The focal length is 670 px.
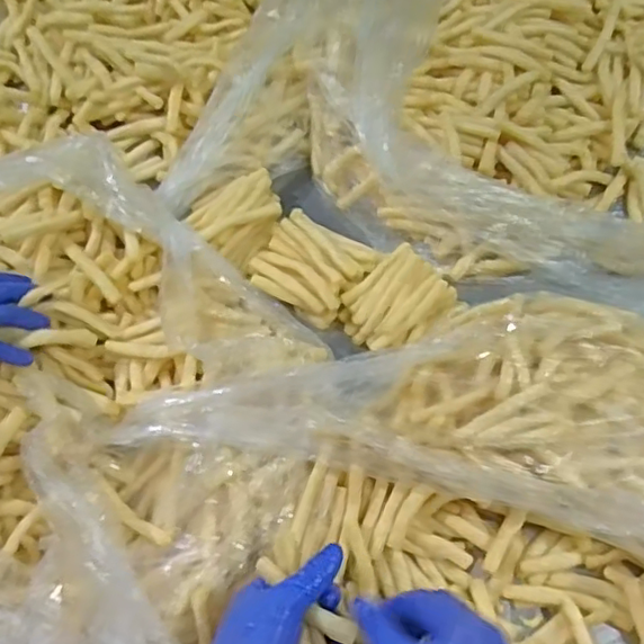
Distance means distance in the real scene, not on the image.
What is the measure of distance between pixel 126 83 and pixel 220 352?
0.399 metres

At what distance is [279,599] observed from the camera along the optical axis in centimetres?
47.6

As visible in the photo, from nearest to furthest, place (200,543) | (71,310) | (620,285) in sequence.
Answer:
1. (200,543)
2. (71,310)
3. (620,285)

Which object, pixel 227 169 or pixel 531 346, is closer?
pixel 531 346

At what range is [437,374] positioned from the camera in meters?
0.645

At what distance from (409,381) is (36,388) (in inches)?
13.25

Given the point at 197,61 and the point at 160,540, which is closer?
the point at 160,540

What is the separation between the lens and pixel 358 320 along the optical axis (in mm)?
687

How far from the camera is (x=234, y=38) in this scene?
2.664 feet

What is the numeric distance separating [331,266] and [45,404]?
308 millimetres

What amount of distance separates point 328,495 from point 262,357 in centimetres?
13.7

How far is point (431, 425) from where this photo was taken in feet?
1.997

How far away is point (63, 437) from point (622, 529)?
1.577 feet

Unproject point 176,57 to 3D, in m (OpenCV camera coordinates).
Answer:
(-0.174, -0.315, 0.801)

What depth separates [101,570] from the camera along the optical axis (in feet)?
1.652

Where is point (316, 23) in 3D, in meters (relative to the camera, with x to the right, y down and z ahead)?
(-0.006, -0.373, 0.837)

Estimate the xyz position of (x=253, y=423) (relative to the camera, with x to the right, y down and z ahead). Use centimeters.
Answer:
(-6.1, 9.1, 59.8)

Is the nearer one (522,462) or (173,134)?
(522,462)

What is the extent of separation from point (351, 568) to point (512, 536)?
0.470 feet

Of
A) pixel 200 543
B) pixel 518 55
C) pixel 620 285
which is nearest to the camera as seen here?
pixel 200 543

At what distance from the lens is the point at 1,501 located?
0.581m

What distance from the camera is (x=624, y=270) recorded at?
0.709 metres

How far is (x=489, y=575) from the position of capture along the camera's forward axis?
581 mm
